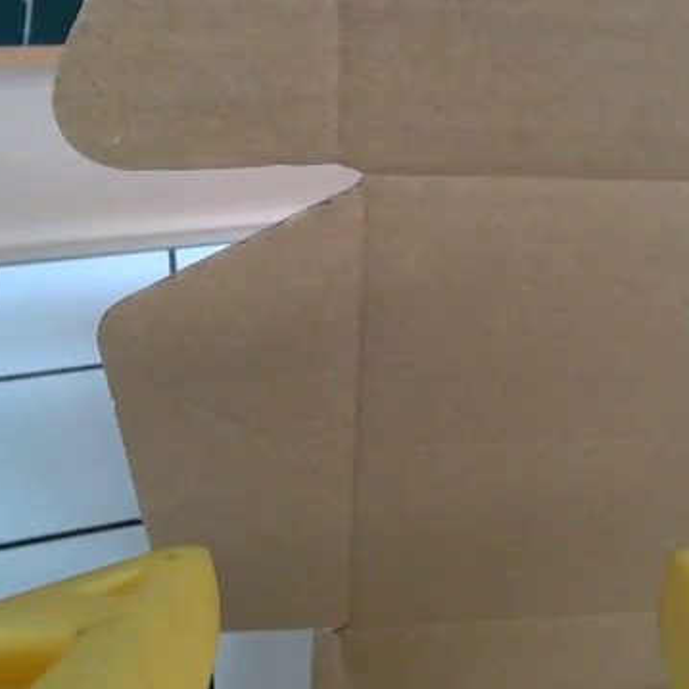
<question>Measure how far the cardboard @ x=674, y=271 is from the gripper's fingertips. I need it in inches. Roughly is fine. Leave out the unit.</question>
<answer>3</answer>
